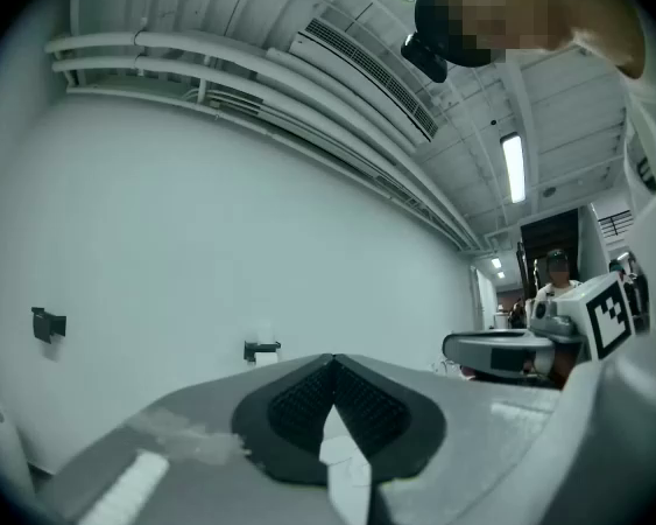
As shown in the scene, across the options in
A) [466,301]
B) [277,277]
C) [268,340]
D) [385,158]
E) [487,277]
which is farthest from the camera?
[487,277]

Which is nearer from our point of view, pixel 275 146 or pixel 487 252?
pixel 275 146

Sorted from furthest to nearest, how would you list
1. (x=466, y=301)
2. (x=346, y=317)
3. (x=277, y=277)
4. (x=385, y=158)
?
(x=466, y=301)
(x=385, y=158)
(x=346, y=317)
(x=277, y=277)

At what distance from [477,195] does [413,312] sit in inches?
72.17

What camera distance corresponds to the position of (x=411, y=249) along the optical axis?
1.921 metres

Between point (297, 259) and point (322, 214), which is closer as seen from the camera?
point (297, 259)

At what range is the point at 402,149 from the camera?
4.226 feet

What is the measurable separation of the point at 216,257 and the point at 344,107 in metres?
1.246

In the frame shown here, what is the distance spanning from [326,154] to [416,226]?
4.831ft

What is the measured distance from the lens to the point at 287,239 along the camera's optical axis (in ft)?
3.540

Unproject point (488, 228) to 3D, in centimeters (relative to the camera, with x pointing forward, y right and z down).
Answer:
(239.7, 279.5, -59.4)

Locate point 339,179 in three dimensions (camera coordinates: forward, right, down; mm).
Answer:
(1526, 107, -770)

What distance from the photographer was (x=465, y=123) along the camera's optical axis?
1.105 metres

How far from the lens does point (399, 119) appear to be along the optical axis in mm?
1085

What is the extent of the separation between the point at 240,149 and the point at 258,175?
0.254 m

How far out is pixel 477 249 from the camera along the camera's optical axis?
9.322ft

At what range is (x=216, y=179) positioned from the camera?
35.76 inches

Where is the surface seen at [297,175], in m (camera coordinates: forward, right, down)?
(1.265, -0.234, -0.672)

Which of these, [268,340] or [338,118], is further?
[338,118]

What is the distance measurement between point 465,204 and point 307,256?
8.014 feet

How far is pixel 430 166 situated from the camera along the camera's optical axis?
1.669 metres

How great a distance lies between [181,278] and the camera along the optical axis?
0.700m

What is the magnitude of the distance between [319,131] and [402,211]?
135.0 cm
